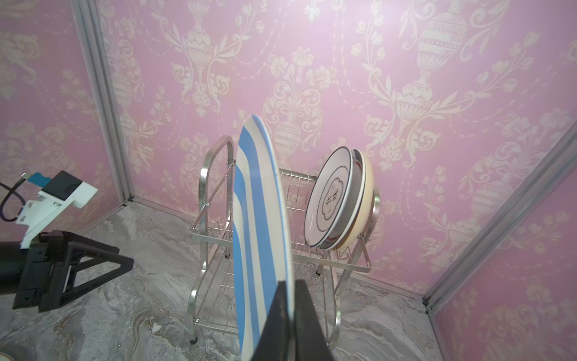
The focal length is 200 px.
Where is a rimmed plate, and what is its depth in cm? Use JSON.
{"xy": [331, 188], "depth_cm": 42.9}
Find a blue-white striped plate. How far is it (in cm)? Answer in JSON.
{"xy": [261, 238], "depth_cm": 12.9}
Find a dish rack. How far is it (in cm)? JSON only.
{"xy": [211, 310], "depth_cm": 53.5}
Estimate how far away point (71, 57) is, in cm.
55.5
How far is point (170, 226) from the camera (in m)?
0.728
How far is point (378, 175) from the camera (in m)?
0.571
